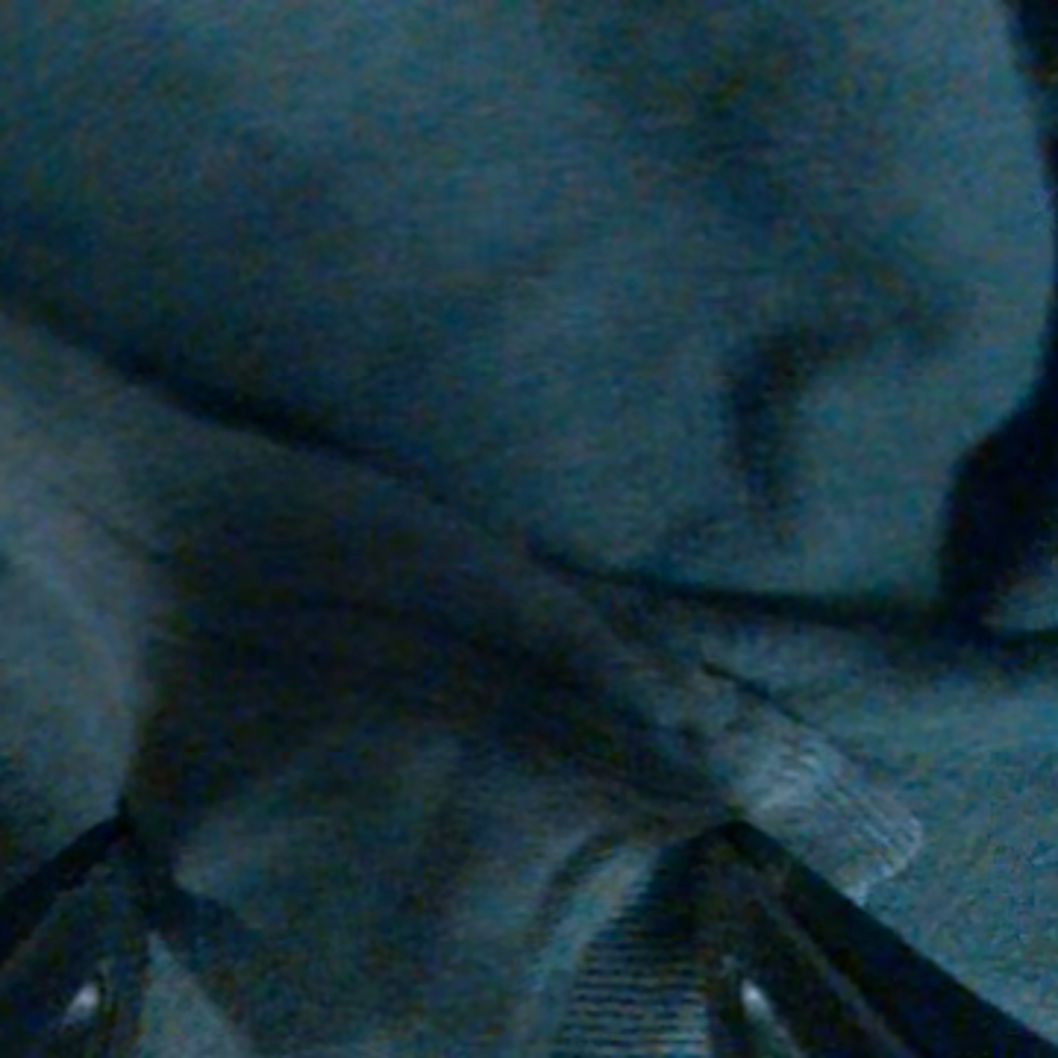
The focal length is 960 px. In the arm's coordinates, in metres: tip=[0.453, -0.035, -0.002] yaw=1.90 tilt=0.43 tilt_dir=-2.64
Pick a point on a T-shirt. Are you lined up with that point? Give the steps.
T-shirt: pixel (471, 442)
Where the gripper would land: (418, 868)
Error right in the image ≈ 0.005 m
Error up in the image ≈ 0.043 m
Image right, in the arm's axes = (cos(yaw), sin(yaw)) = (cos(1.90), sin(1.90)) = (-0.323, 0.946)
Image up, in the arm's axes = (-sin(yaw), cos(yaw)) = (-0.946, -0.323)
Move = error right * image right + error up * image up = 0.005 * (-0.323, 0.946) + 0.043 * (-0.946, -0.323) = (-0.042, -0.009) m
Goal = tip + move = (0.453, -0.035) + (-0.042, -0.009) = (0.411, -0.044) m
Length of the move = sqrt((-0.042)^2 + (-0.009)^2) = 0.043 m
Lined up (within 0.02 m)? 0.043 >= 0.02, so no
